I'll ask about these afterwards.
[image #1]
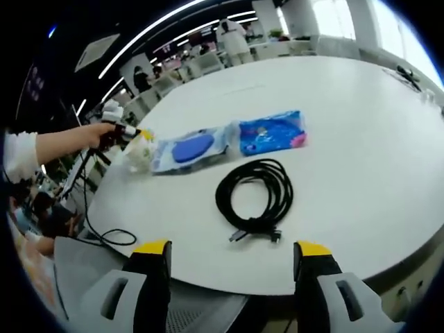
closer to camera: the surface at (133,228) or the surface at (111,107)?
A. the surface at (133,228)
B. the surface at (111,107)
A. the surface at (133,228)
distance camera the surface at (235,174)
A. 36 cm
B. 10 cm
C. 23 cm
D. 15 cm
C. 23 cm
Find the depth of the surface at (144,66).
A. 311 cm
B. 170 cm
A. 311 cm
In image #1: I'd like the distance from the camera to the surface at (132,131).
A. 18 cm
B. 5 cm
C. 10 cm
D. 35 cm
D. 35 cm
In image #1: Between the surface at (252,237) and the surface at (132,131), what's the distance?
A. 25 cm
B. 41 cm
B. 41 cm
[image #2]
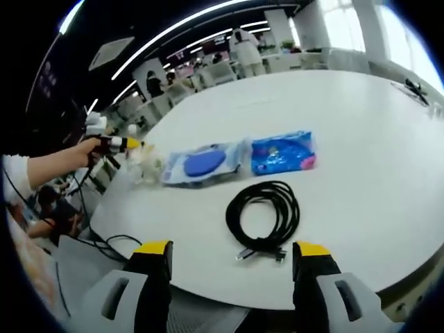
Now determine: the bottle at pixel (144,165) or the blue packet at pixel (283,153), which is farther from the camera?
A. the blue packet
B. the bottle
B. the bottle
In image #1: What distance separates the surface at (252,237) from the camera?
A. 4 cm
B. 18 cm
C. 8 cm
B. 18 cm
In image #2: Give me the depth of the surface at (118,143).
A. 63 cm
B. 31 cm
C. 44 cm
B. 31 cm
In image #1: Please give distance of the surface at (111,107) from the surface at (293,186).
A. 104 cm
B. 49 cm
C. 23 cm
B. 49 cm
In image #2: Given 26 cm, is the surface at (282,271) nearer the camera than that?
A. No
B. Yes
B. Yes
